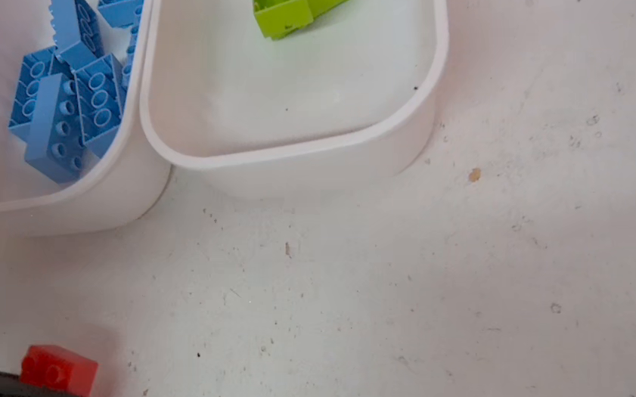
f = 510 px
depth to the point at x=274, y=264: 292 mm
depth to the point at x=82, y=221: 307 mm
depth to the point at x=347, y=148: 237 mm
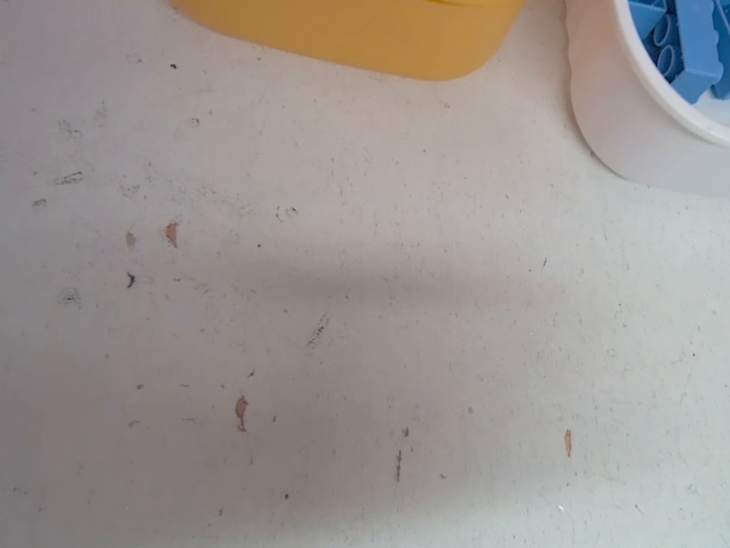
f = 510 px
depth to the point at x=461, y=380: 198 mm
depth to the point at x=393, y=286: 207 mm
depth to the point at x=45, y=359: 196 mm
